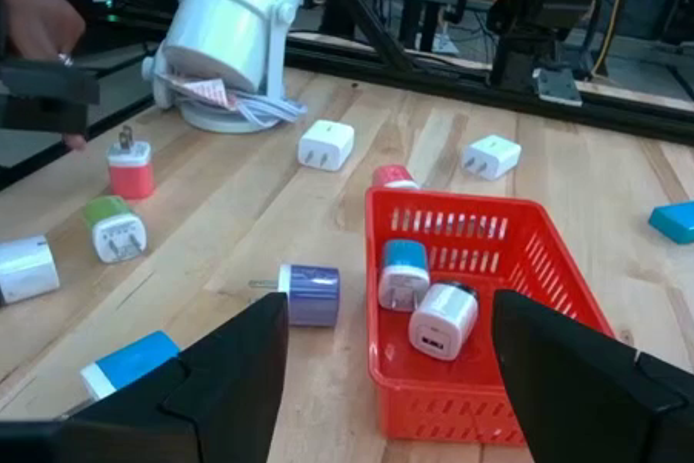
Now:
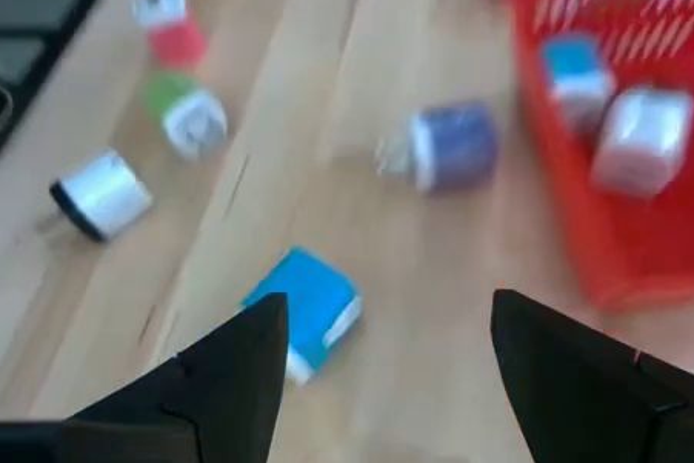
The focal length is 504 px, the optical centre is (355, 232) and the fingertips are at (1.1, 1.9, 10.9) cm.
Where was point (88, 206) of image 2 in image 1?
[1, 271]
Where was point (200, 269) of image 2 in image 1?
[73, 346]
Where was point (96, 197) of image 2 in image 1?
[12, 265]
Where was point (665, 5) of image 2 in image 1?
[479, 239]
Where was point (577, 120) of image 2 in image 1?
[405, 297]
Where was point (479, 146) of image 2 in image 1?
[326, 297]
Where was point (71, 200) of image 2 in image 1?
out of view
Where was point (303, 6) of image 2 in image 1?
[240, 184]
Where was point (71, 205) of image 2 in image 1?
out of view
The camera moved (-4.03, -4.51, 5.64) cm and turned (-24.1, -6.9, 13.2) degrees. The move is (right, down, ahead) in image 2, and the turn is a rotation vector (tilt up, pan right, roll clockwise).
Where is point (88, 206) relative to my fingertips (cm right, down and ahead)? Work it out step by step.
In image 1: (1, 271)
Lens distortion: small
Without the rotation = (1, 271) rotated by (24.1, 6.9, -13.2) degrees = (71, 131)
Parallax in y = 131 - 206 = -75 px
Pixels from centre = 131 - 232 = -101 px
Depth = (focal length * move down - pixels from centre * move ahead) / parallax = (504 * (-4.51) - (-101) * 5.64) / (-75) = (-2273.04 - (-569.64)) / (-75) = -1703.4 / (-75) = 22.7 cm
Right of the camera = (x - centre x) * depth / focal length = (88 - 355) * 22.7 / 504 = -12.0 cm
Down from the camera = (y - centre y) * depth / focal length = (206 - 232) * 22.7 / 504 = -1.2 cm
From the fingertips = (right, down, depth) - fingertips = (-12.0, -1.2, 22.7) - (1.1, 1.9, 10.9) = (-13.1, -3.1, 11.8) cm
Is that point where the fingertips would close? no
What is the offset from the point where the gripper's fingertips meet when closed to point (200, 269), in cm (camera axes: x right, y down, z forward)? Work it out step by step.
In image 1: (73, 346)
Lens distortion: small
Without the rotation = (73, 346) rotated by (24.1, 6.9, -13.2) degrees = (161, 182)
Parallax in y = 182 - 269 = -87 px
Pixels from centre = 182 - 232 = -50 px
Depth = (focal length * move down - pixels from centre * move ahead) / parallax = (504 * (-4.51) - (-50) * 5.64) / (-87) = (-2273.04 - (-282)) / (-87) = -1991.04 / (-87) = 22.9 cm
Right of the camera = (x - centre x) * depth / focal length = (200 - 355) * 22.9 / 504 = -7.0 cm
Down from the camera = (y - centre y) * depth / focal length = (269 - 232) * 22.9 / 504 = 1.7 cm
From the fingertips = (right, down, depth) - fingertips = (-7.0, 1.7, 22.9) - (1.1, 1.9, 10.9) = (-8.1, -0.2, 12.0) cm
Is that point where the fingertips would close? no
